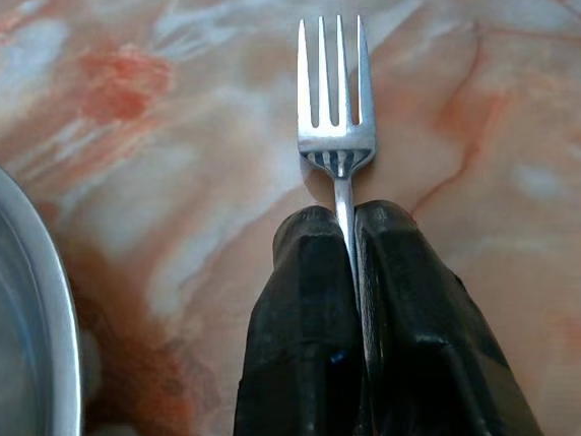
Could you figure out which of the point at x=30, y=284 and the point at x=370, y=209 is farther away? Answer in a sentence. From the camera's viewpoint, the farther of the point at x=30, y=284 and the point at x=370, y=209 is the point at x=370, y=209.
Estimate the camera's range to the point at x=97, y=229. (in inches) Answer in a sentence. Judging by eye, the point at x=97, y=229 is 5 inches from the camera.
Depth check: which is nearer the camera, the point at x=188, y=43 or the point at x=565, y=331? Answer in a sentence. For the point at x=188, y=43 versus the point at x=565, y=331, closer to the camera is the point at x=565, y=331.
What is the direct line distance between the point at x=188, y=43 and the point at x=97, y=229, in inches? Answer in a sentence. The 3D distance between the point at x=188, y=43 and the point at x=97, y=229 comes to 3 inches.
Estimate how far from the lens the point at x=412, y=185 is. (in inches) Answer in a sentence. The distance between the lens and the point at x=412, y=185 is 5 inches.
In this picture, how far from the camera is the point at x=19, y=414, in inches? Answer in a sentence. The point at x=19, y=414 has a depth from the camera of 4 inches.
